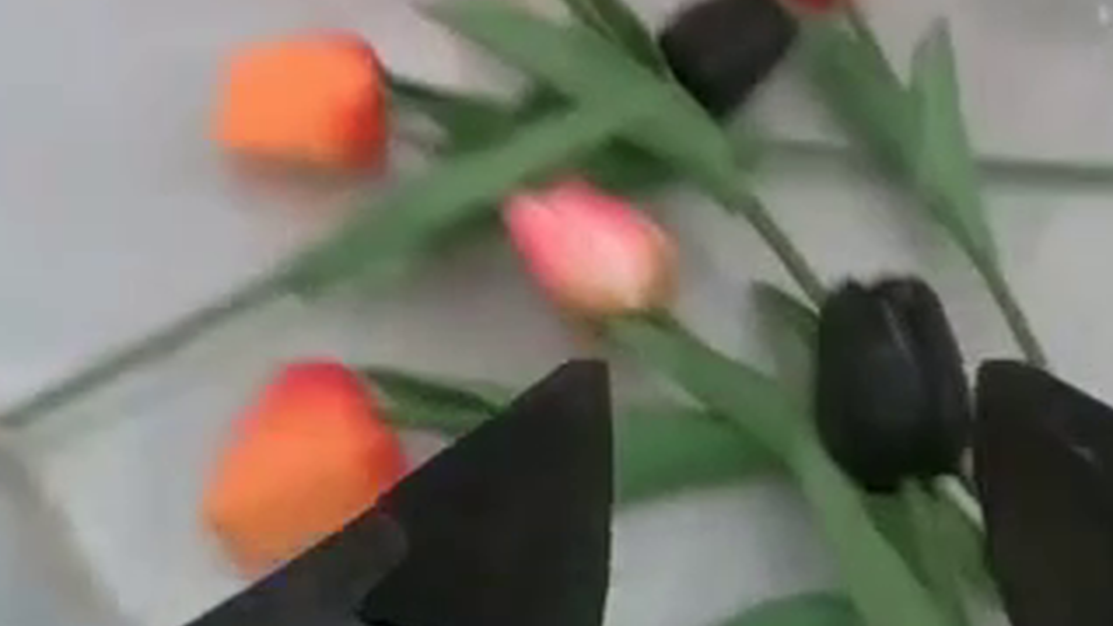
1. With the gripper fingers opening to 60mm, is the pink tulip seen at 589,243 too wide to fit between them? Answer in JSON.
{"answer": false}
2. Say right or left: which way should the black tulip seen at 894,407 move to be centred horizontally in this photo? Answer in JSON.
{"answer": "left"}
3. Hey, the place where the black tulip seen at 894,407 is: how would the pink tulip seen at 589,243 have to move to get there, in the camera's left/right, up/down and forward/back? Answer in millimetres. Positive means right and up and forward. Answer in JSON.
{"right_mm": 66, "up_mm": -34, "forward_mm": -30}
